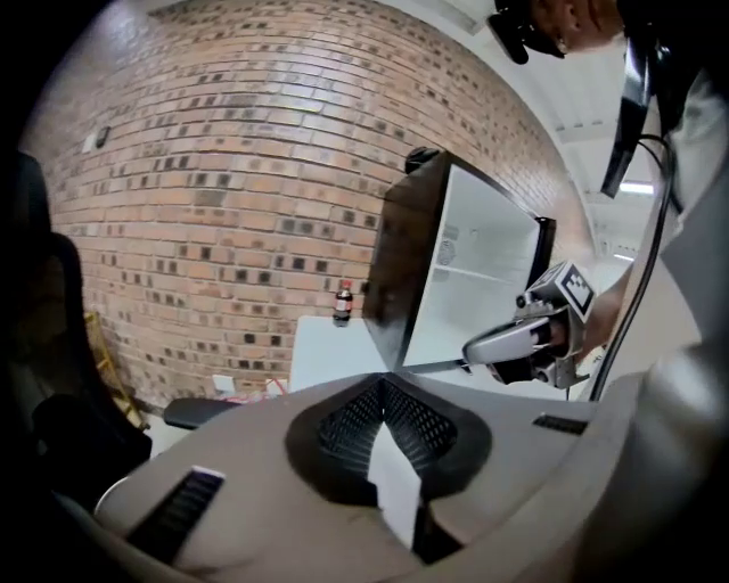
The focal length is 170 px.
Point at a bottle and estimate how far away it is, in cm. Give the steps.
Position in the image: (343, 304)
Opposite edges: (340, 326), (346, 280)
Span in pixels = √((346 - 340)² + (326 - 280)²) = 46 px
Physical span ≈ 15.1 cm
Depth = focal length · physical span / span in pixels = 170 · 15.1 / 46 = 55.8 cm
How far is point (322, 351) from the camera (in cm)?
41.6
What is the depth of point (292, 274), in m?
0.534
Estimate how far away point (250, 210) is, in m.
0.437
